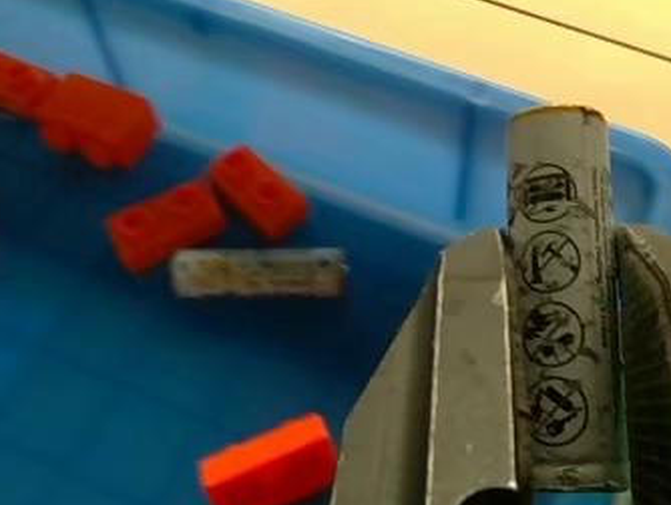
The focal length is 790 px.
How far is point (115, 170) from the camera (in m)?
0.247
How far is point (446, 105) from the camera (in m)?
0.195
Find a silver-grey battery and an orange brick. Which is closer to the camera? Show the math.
Silver-grey battery: at (557, 188), depth: about 9.5 cm
Orange brick: at (280, 465), depth: about 18.7 cm
Compare the depths: 9.5 < 18.7
Closer to the camera: silver-grey battery
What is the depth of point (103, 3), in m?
0.214
